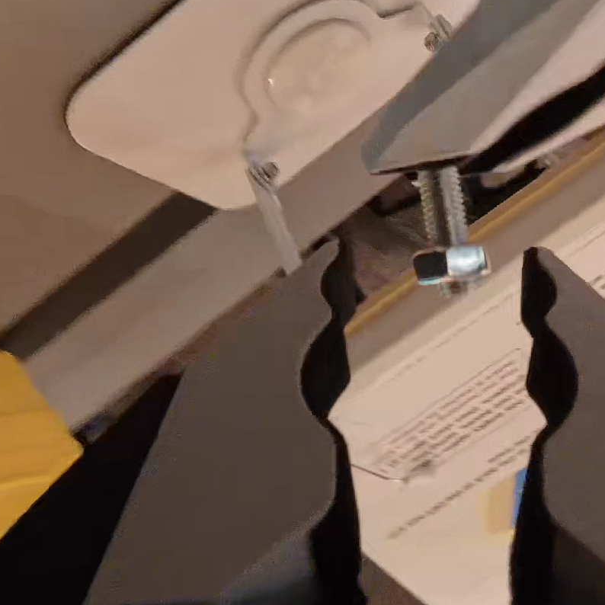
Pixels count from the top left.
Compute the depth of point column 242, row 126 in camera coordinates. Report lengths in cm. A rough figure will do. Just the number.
38
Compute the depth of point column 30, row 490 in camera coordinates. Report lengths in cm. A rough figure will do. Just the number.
47
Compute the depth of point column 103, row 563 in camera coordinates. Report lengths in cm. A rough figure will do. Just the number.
7
